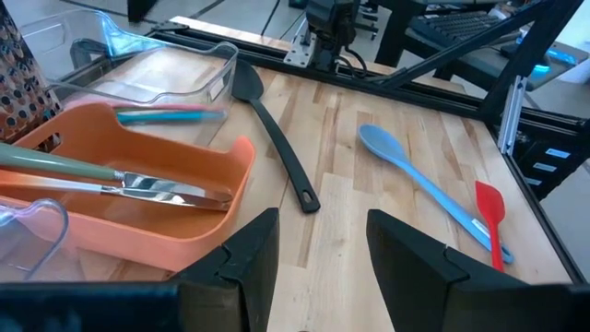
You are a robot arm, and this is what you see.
Question: How far is the metal blade at (158, 188) in front of your fingers, counting only the gripper's forward direction (m)? A rough figure will do. Leave out the unit.
Answer: 0.18

Question: If I wanted my jaws lined up with the metal blade at (158, 188), how far would I slide sideways (m)? A rough figure will do. Leave out the unit. Count right as positive.
Answer: -0.15

